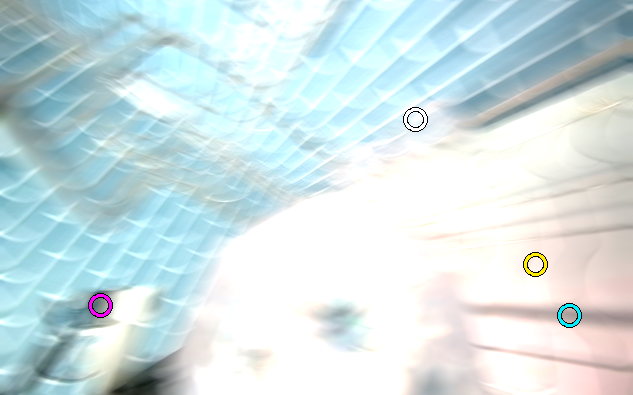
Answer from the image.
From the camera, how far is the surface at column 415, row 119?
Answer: 251 mm.
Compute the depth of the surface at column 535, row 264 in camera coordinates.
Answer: 219 mm.
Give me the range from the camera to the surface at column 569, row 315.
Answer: 186 mm.
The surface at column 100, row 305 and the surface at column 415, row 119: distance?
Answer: 347 mm.
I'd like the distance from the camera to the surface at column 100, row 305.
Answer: 191 mm.
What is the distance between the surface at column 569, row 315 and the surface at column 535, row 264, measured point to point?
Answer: 46 mm.
